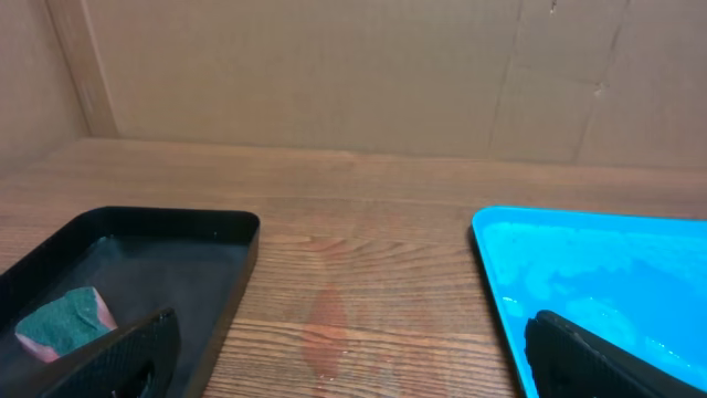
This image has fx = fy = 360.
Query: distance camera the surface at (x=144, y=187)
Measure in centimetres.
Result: roughly 49.6 cm
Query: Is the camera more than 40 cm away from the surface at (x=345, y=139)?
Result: yes
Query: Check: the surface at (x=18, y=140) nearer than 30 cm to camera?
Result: no
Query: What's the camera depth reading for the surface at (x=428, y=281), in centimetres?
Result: roughly 34.9 cm
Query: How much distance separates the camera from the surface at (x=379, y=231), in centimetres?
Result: roughly 41.8 cm
